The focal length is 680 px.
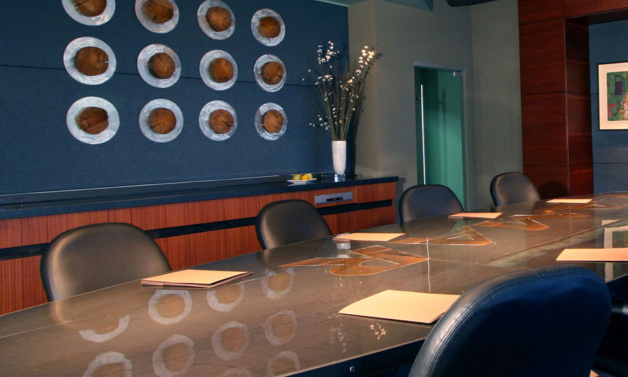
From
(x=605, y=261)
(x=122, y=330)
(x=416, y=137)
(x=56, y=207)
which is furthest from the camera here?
(x=416, y=137)

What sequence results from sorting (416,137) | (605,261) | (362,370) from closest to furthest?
1. (362,370)
2. (605,261)
3. (416,137)

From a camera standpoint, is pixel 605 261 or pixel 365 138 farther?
pixel 365 138

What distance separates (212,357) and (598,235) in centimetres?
213

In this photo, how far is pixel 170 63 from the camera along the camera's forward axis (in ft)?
18.3

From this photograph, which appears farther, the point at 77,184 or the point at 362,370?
the point at 77,184

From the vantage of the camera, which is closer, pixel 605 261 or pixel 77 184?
pixel 605 261

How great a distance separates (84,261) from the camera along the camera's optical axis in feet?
8.99

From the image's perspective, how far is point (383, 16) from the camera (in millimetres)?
6845

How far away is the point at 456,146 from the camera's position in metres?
7.99

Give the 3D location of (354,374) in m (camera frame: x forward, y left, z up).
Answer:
(1.51, -0.09, -0.42)

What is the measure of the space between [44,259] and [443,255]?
1.53 meters

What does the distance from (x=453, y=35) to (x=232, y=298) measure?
245 inches

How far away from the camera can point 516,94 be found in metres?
7.69

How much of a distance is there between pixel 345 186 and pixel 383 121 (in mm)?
1027

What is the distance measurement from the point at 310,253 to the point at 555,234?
118 centimetres

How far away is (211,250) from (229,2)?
223 centimetres

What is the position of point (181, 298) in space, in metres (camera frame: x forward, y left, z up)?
(2.31, 0.43, -0.37)

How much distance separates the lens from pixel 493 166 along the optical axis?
8.01m

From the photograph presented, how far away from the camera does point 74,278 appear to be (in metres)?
2.68

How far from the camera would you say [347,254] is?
2.95 metres

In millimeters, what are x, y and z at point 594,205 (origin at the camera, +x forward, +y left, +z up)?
(4317, -1863, -113)

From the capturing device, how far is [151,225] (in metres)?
4.73
